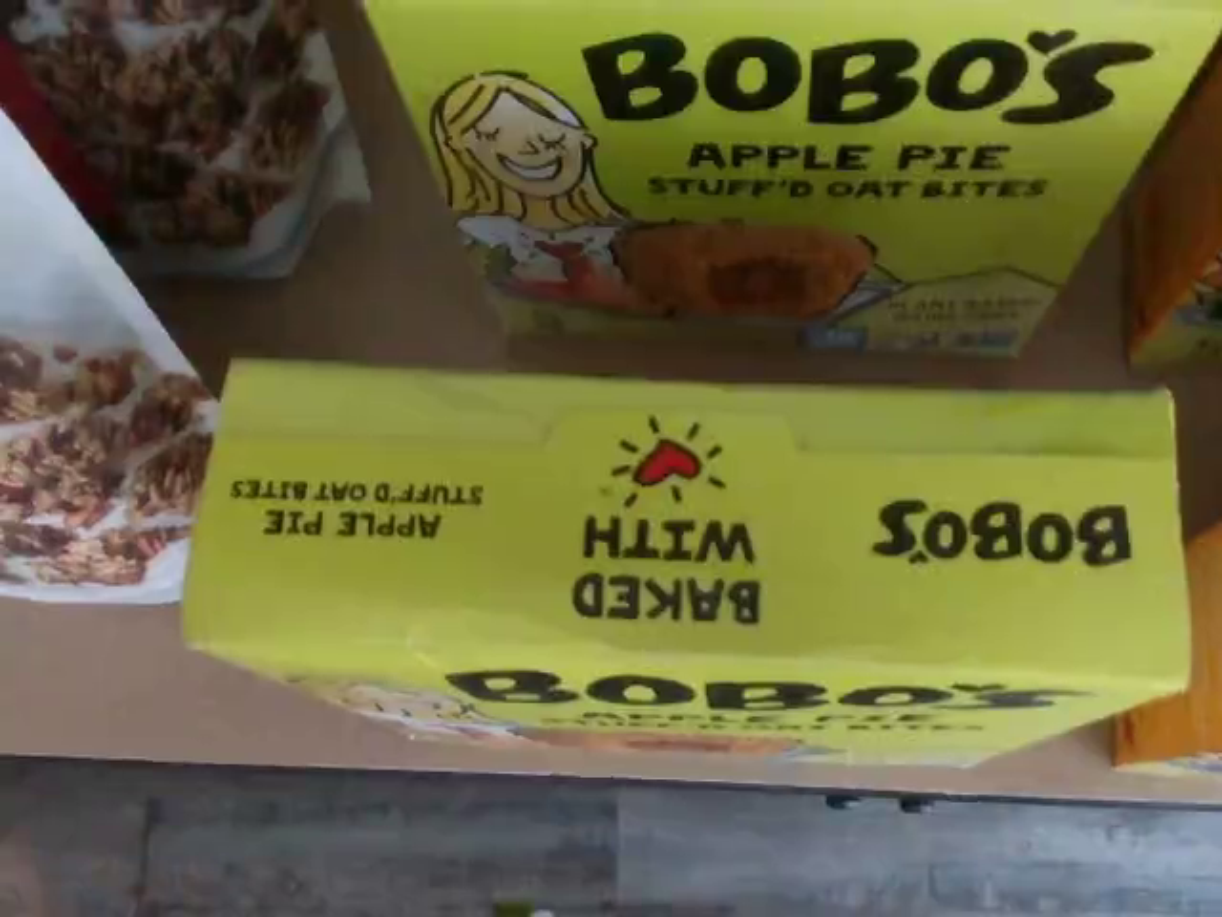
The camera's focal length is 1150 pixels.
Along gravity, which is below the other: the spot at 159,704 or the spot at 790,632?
the spot at 159,704
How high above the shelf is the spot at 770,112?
4.7 inches
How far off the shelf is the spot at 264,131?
2.0 inches
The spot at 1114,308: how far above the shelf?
0.0 inches
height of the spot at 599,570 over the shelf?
6.1 inches
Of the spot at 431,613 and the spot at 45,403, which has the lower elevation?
the spot at 45,403
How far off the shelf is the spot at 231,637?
6.0 inches
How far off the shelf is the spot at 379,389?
6.0 inches
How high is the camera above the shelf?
13.1 inches
